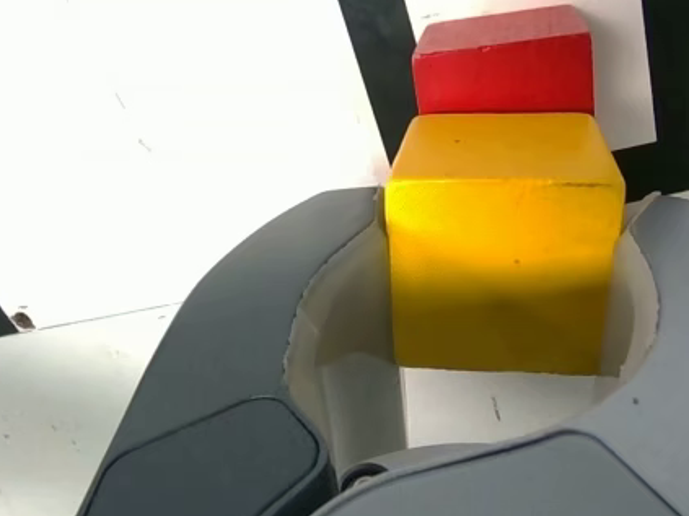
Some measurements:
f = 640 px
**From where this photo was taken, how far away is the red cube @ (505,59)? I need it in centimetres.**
14.0

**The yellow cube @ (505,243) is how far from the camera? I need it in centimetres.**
10.3

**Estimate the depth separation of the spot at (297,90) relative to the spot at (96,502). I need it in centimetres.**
12.6

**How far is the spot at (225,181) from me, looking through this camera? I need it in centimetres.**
21.5

